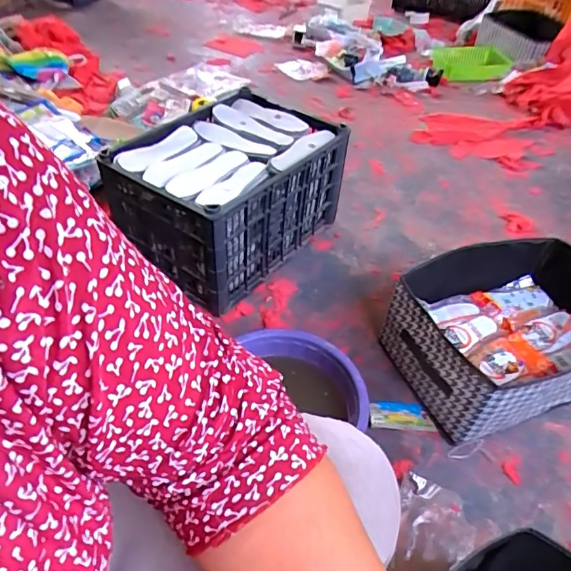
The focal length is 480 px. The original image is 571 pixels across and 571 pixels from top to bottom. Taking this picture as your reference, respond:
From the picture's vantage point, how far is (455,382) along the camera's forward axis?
82.9 cm

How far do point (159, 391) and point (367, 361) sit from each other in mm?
821

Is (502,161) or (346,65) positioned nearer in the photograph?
(502,161)

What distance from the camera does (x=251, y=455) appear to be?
0.276 metres

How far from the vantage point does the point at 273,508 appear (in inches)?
10.36

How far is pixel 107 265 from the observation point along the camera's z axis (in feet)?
0.699

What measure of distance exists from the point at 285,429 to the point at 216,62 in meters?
2.696

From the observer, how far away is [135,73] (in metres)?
2.389

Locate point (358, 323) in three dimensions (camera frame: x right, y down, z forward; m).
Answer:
(0.165, 0.086, 1.088)

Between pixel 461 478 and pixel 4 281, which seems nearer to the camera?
pixel 4 281

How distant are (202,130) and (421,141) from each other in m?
0.979

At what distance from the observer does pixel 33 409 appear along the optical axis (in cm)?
20.1

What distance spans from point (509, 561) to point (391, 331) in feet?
1.463

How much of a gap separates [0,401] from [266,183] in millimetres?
889

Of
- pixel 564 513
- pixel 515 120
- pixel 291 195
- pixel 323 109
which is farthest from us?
pixel 323 109

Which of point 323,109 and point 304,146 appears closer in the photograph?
point 304,146

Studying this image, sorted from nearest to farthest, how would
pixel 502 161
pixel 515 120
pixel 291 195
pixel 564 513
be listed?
pixel 564 513 < pixel 291 195 < pixel 502 161 < pixel 515 120

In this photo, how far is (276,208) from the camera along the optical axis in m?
1.118

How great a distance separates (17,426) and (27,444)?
1.5 centimetres

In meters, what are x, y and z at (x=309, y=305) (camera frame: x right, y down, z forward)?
(0.057, 0.048, 1.144)

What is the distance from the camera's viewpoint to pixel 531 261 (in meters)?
1.051

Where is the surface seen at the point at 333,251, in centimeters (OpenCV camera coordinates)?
(13.0, -9.3, 131.0)

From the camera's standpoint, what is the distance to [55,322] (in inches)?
7.59
